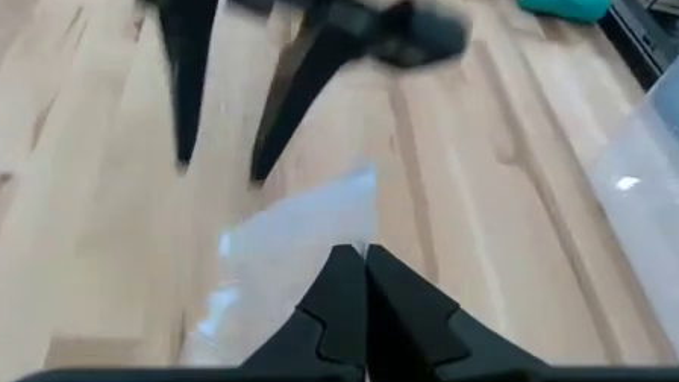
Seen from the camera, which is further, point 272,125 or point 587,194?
point 587,194

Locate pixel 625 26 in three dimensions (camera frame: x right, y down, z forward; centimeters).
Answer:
(35.2, -20.4, 62.2)

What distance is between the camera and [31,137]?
31.8cm

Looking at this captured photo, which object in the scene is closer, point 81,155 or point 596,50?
point 81,155

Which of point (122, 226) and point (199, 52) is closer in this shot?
point (199, 52)

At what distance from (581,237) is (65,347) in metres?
0.37

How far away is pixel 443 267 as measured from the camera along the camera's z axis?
0.34 metres

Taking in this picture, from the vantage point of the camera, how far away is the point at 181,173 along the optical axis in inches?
13.09

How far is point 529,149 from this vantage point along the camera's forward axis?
45.0cm

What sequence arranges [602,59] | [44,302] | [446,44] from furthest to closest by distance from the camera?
[602,59] → [44,302] → [446,44]

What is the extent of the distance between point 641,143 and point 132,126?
0.39 m

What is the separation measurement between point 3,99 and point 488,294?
0.36m

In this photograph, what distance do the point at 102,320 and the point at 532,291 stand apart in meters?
0.28

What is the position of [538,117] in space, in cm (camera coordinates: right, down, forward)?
(19.2, -7.1, 48.4)

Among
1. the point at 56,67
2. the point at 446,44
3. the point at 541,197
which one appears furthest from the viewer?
the point at 541,197

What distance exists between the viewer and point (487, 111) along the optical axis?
469 millimetres

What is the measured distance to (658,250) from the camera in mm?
386

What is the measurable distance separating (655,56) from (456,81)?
27.5 centimetres

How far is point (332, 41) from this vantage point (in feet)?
0.67

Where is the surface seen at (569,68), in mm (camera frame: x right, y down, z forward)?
(254, -136, 558)

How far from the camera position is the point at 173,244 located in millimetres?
298

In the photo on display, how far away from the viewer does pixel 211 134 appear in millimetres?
362

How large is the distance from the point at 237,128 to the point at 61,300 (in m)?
0.17
